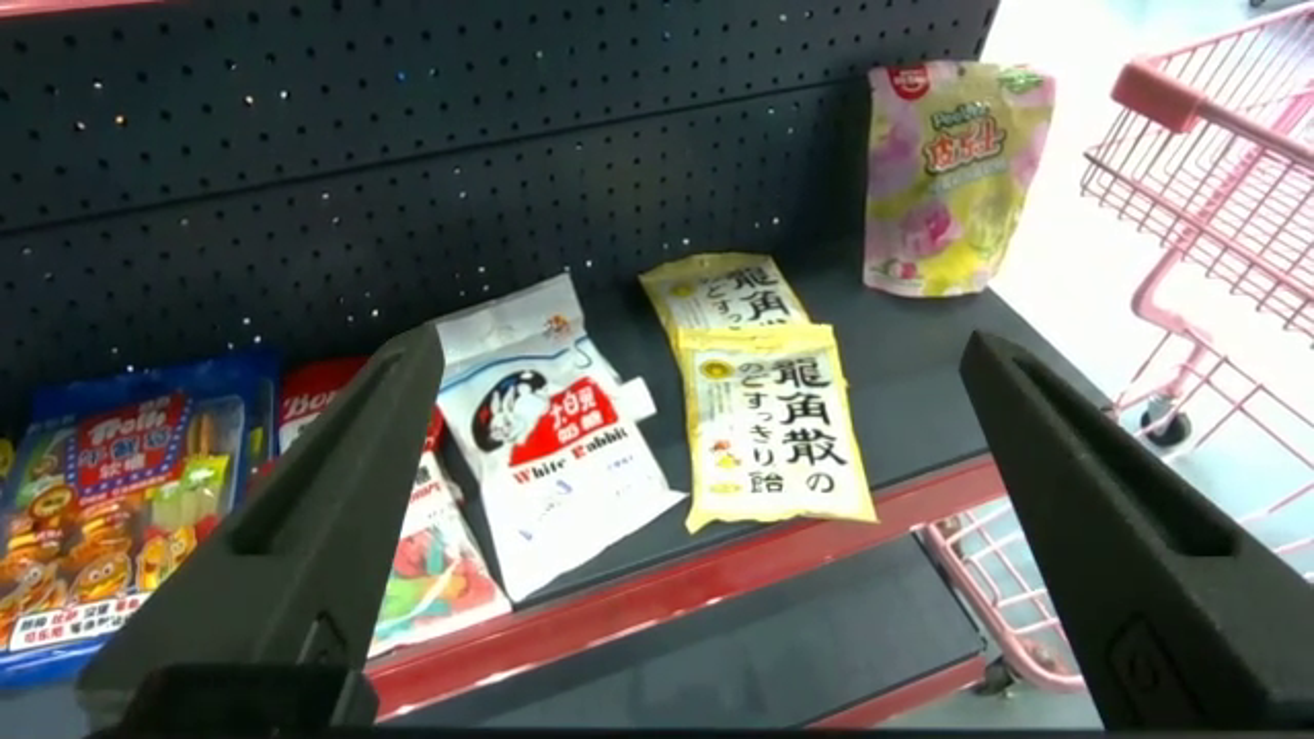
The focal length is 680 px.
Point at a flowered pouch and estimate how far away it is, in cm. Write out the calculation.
Pixel: (959, 111)
Endpoints: (956, 293), (962, 61)
Size in pixels = √((962 − 956)² + (293 − 61)²) = 232 px
Real size ≈ 20.0 cm
Depth = focal length × real size / size in pixels = 680 × 20.0 / 232 = 58.6 cm
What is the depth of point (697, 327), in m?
0.59
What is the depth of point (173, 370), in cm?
53.1
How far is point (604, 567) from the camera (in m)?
0.46
